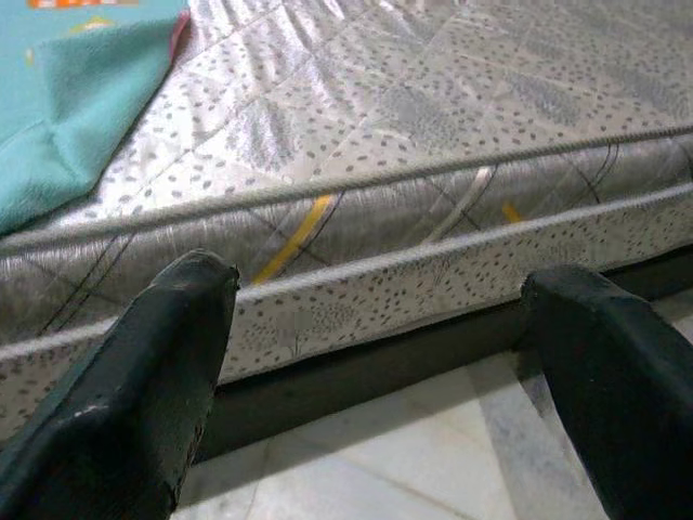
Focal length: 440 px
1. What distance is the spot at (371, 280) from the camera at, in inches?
15.2 in
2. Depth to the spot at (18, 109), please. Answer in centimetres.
35.5 cm
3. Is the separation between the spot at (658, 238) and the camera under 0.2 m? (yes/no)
no
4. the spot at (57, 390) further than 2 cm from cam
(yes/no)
yes
